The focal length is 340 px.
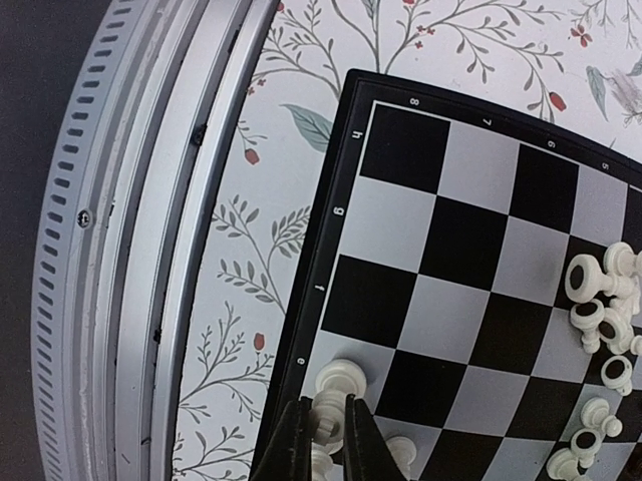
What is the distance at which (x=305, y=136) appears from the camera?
0.152 metres

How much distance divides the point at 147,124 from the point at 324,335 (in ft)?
0.466

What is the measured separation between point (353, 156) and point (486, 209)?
5.7cm

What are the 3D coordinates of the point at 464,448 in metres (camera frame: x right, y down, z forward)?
(0.064, 0.094, 0.124)

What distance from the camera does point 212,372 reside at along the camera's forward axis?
6.22 inches

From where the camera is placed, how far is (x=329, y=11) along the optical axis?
150mm

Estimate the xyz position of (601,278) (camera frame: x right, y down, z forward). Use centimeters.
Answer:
(11.2, 1.6, 10.5)

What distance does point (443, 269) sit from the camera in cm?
12.7

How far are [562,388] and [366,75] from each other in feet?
0.537

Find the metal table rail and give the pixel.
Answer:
(131, 252)

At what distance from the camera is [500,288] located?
12.4 centimetres

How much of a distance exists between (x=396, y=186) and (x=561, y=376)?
4.46 inches

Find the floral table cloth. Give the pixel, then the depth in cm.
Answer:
[242,291], 15.5 cm

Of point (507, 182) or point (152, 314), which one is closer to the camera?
point (507, 182)

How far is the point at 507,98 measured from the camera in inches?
5.44

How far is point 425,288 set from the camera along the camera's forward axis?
12.8 cm

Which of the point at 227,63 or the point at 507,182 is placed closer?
the point at 507,182

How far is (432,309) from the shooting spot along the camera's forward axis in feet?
0.418

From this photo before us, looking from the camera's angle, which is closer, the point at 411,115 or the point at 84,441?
the point at 411,115
